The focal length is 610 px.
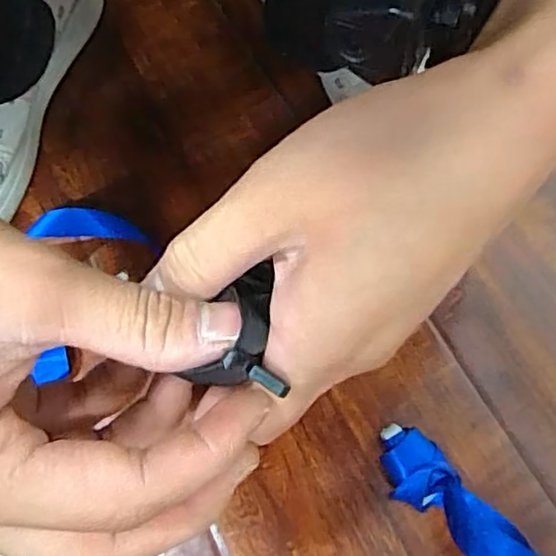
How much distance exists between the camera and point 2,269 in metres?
0.13

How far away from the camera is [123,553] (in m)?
0.16

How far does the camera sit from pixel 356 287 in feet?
0.48

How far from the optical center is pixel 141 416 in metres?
0.18

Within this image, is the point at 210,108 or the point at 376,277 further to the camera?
the point at 210,108

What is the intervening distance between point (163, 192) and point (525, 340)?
8.68 inches

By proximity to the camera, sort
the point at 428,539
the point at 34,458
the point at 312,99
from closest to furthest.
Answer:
the point at 34,458, the point at 428,539, the point at 312,99

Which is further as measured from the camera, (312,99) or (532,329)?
(312,99)

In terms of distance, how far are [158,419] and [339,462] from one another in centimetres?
14.6

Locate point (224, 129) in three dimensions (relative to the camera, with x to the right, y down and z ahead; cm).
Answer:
(-3.4, -9.4, 38.2)

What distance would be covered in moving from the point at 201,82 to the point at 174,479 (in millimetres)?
309

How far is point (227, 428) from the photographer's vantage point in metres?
0.15

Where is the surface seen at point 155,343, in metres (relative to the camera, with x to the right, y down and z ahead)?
(-0.029, 0.015, 0.148)

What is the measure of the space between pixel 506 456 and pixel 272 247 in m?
0.21

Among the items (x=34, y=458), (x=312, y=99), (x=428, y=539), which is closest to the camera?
(x=34, y=458)

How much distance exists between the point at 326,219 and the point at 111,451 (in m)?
0.07

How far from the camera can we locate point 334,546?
29.1 centimetres

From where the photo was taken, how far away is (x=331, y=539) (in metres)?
0.29

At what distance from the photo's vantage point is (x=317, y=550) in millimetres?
291

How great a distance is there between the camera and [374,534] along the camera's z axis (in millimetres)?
292

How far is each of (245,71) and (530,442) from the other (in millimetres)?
277

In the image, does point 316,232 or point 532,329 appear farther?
point 532,329

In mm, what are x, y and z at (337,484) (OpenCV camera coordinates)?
(29, 99, 300)
